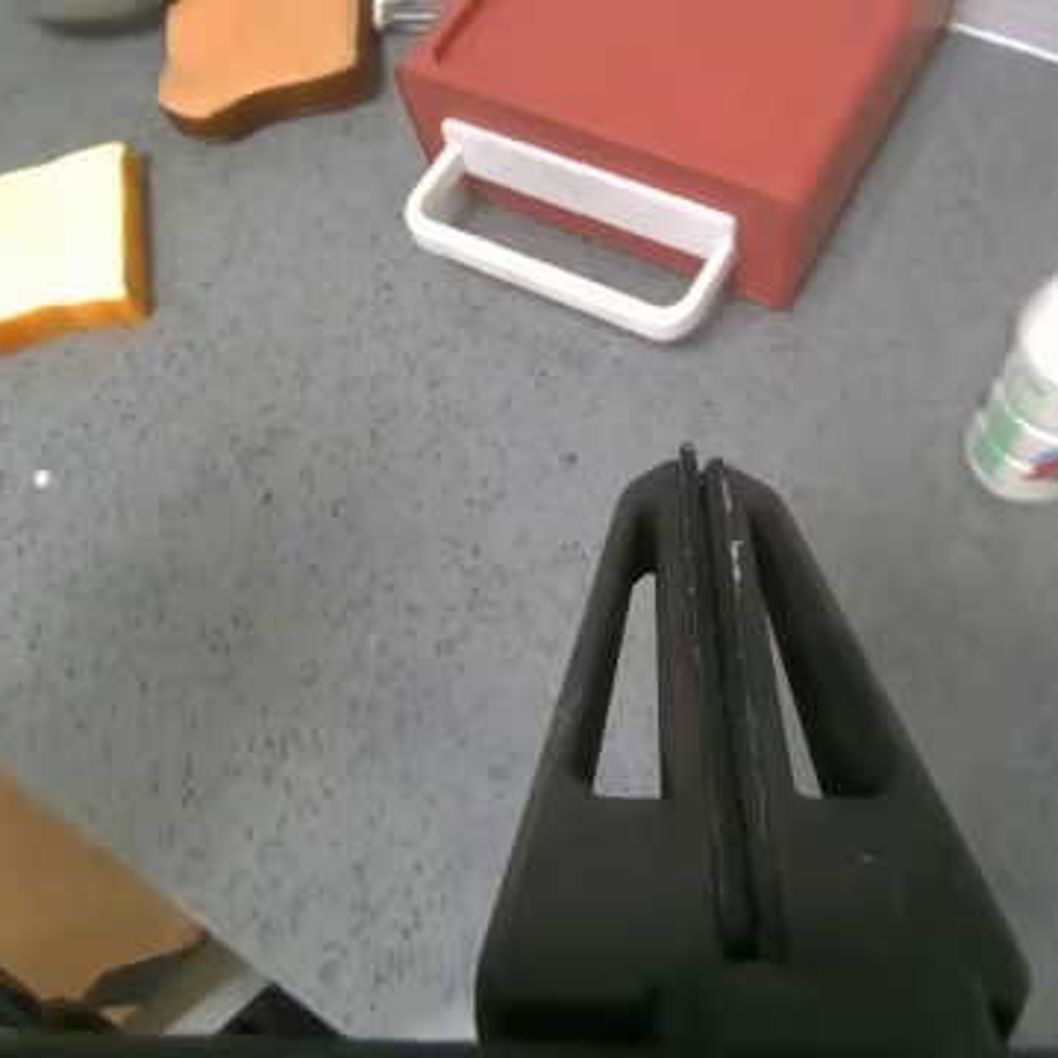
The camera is 38.1 cm above the countertop.
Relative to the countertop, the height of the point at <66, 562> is 0.0 cm.
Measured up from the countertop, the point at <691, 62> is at 7.5 cm.
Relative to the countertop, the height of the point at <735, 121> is 7.6 cm.
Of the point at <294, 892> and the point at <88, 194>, the point at <88, 194> is higher.
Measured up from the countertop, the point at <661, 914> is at 30.3 cm.
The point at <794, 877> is 30.0 cm above the countertop.
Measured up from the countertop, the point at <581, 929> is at 30.4 cm.
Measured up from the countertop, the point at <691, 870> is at 30.0 cm.
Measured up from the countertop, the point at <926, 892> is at 30.0 cm.
